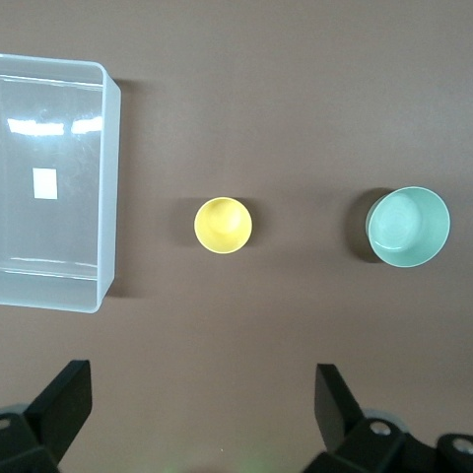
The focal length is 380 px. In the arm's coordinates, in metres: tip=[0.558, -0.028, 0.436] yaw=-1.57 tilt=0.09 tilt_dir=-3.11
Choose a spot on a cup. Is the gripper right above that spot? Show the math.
Cup: at (223, 225)
Spot straight below the gripper: (220, 229)
Error right in the image ≈ 0.004 m
Error up in the image ≈ 0.007 m
Image right, in the arm's axes = (cos(yaw), sin(yaw)) = (cos(-1.57), sin(-1.57)) = (0.001, -1.000)
Image up, in the arm's axes = (-sin(yaw), cos(yaw)) = (1.000, 0.001)
Move = error right × image right + error up × image up = 0.004 × (0.001, -1.000) + 0.007 × (1.000, 0.001) = (0.007, -0.004) m
Target = tip + move = (0.558, -0.028) + (0.007, -0.004) = (0.565, -0.032) m
Distance to move = √(0.007² + (-0.004)²) = 0.008 m
Lined up (within 0.02 m)? 0.008 < 0.02, so yes
